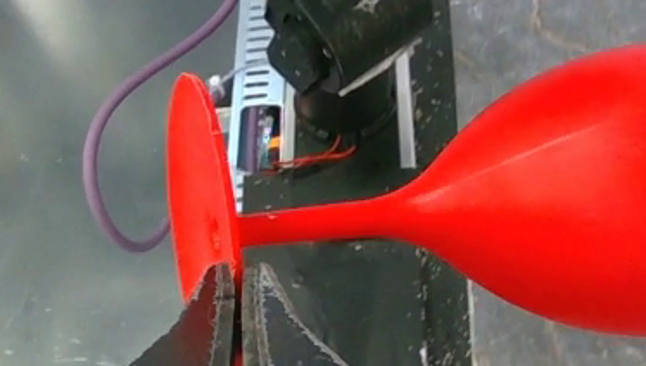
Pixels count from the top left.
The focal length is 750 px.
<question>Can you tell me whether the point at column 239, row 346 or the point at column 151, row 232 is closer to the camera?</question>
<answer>The point at column 239, row 346</answer>
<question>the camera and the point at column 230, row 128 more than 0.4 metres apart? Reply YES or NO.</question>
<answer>YES</answer>
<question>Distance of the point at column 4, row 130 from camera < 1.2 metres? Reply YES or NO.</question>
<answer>YES</answer>
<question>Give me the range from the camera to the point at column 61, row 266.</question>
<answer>About 0.486 metres</answer>
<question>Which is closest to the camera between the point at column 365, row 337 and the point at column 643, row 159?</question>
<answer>The point at column 643, row 159</answer>
